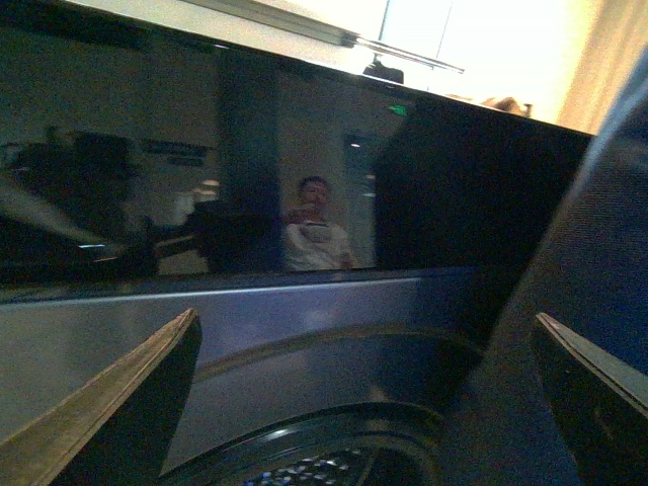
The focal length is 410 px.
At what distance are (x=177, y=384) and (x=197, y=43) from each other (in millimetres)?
150

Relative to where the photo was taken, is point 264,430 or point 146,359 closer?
point 146,359

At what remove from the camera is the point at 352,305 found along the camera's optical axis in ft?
0.87

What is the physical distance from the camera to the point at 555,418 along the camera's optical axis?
88 mm

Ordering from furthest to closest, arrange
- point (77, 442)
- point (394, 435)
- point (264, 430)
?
point (394, 435) → point (264, 430) → point (77, 442)

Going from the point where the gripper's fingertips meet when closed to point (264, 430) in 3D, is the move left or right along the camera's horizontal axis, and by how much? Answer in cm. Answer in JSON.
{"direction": "left", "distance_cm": 5.0}

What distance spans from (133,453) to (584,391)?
0.283 ft

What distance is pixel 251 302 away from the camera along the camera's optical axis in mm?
230

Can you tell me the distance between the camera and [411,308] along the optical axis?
0.29 m

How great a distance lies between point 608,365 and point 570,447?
0.064 feet

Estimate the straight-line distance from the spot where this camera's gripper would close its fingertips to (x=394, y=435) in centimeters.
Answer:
28.3

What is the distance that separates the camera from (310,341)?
261 millimetres

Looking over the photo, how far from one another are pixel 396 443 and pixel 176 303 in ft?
0.80

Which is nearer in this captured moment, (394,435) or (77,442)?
(77,442)

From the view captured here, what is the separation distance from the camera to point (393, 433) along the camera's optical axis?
0.34 meters

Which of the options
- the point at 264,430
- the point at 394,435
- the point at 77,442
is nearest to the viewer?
the point at 77,442

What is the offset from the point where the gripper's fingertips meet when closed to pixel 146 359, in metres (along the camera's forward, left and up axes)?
(-0.024, 0.043, 0.000)

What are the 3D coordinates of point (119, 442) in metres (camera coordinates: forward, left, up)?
(0.067, 0.034, -0.033)

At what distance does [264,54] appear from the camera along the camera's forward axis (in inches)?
7.42

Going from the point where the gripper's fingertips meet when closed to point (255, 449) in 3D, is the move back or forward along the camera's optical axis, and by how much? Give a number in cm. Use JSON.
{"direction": "forward", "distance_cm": 18.0}

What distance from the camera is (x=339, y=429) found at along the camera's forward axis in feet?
1.03

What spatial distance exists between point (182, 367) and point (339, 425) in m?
0.26

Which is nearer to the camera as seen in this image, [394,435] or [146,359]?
[146,359]

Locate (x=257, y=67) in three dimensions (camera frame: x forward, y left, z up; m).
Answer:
(0.190, 0.031, 0.086)

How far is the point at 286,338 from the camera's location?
0.823 feet

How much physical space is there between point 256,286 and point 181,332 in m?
0.14

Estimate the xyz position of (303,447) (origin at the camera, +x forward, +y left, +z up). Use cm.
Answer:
(30.3, 1.5, -14.9)
